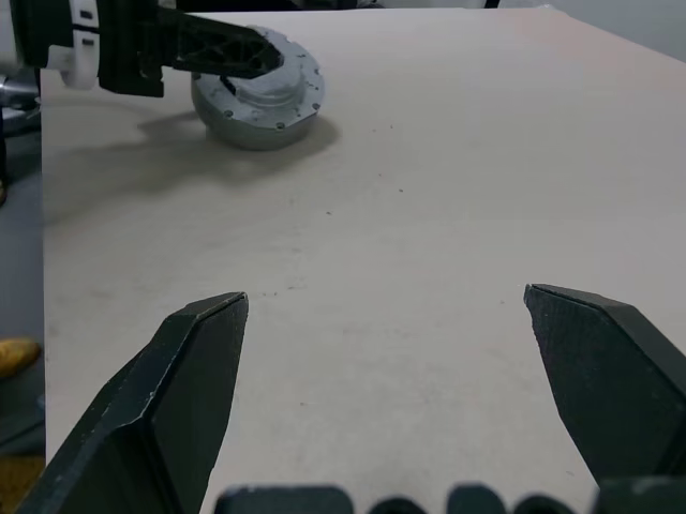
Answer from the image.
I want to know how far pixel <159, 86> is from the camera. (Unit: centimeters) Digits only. 24.1
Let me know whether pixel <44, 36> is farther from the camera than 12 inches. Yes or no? no
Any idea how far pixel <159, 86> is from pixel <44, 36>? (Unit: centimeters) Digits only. 5.6
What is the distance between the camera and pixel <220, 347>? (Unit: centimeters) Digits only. 8.3
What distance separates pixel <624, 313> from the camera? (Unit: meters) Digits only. 0.075
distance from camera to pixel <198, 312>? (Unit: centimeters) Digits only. 7.8
